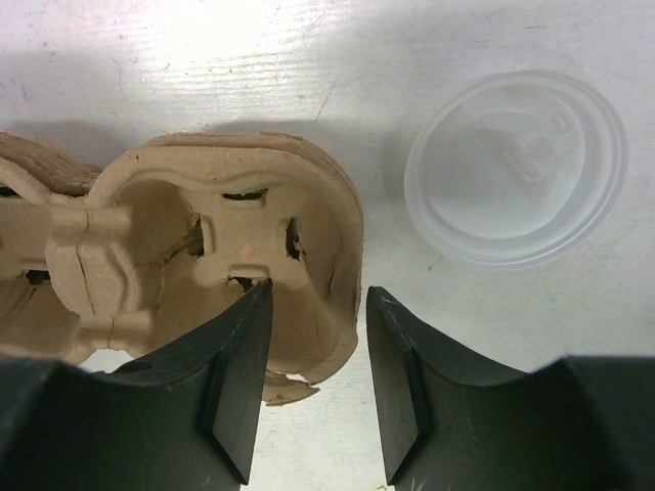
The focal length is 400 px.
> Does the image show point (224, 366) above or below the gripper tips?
below
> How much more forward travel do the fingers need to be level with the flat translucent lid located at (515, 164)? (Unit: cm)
7.0 cm
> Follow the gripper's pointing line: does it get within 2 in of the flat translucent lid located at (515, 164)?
nope
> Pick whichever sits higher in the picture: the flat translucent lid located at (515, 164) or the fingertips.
the flat translucent lid located at (515, 164)
